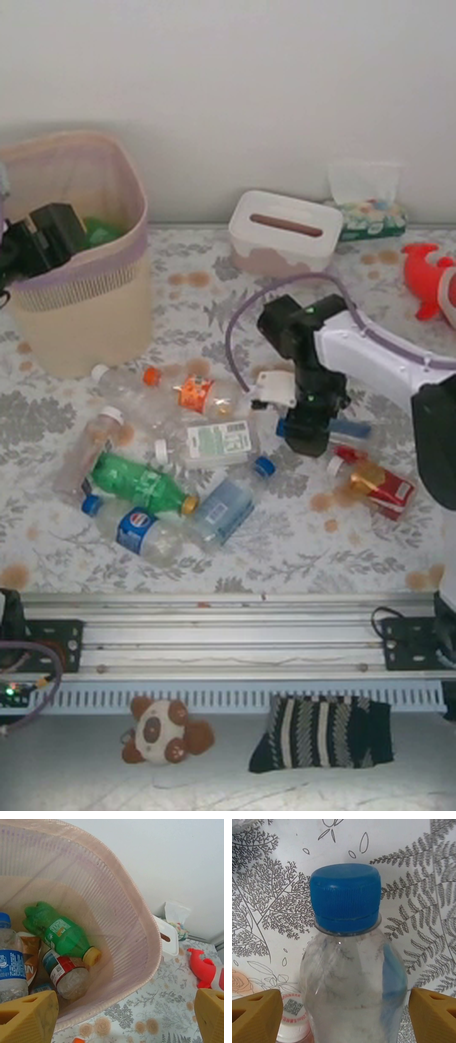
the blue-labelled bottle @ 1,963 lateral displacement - Left 6.4 inches
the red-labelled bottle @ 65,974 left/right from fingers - Left 4.0 inches
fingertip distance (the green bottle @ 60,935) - 9.5 inches
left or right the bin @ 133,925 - Right
